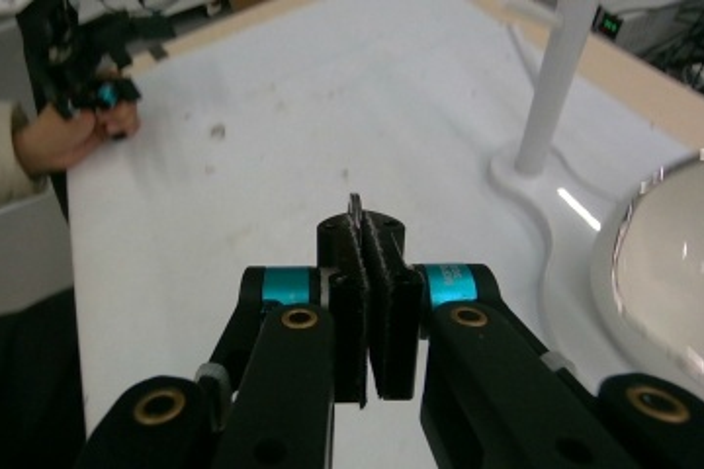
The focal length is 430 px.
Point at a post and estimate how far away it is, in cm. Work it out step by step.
Position in the image: (554, 79)
Edge pixels: (538, 81), (568, 89)
Size in pixels = √((568 - 538)² + (89 - 81)²) = 31 px
Physical size ≈ 2.0 cm
Distance from the camera = focal length · physical size / size in pixels = 430 · 2.0 / 31 = 27.7 cm
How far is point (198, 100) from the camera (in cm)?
48.5
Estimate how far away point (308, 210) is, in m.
0.37
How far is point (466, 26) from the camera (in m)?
0.47
